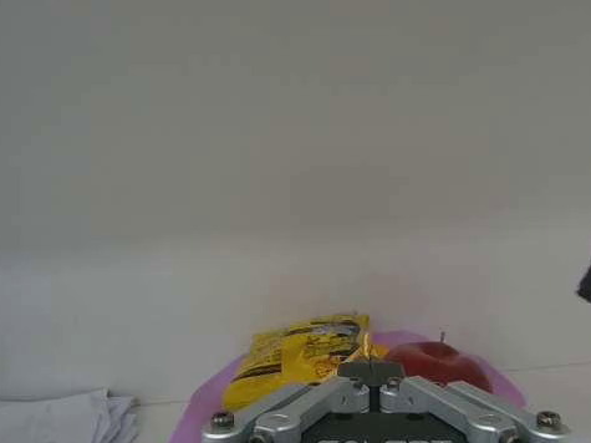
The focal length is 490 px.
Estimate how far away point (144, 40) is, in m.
0.344
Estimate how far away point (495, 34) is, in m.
0.357
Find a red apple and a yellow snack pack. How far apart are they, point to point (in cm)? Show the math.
Red apple: pixel (437, 361), depth ≈ 29.8 cm
Yellow snack pack: pixel (306, 351), depth ≈ 32.0 cm
Gap across the image ≈ 8.1 cm
Depth gap = 32.0 − 29.8 = 2.2 cm
Total distance = √(gap across the image² + depth gap²) = √(8.1² + 2.2²) = 8.4 cm
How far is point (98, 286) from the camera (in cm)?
39.4
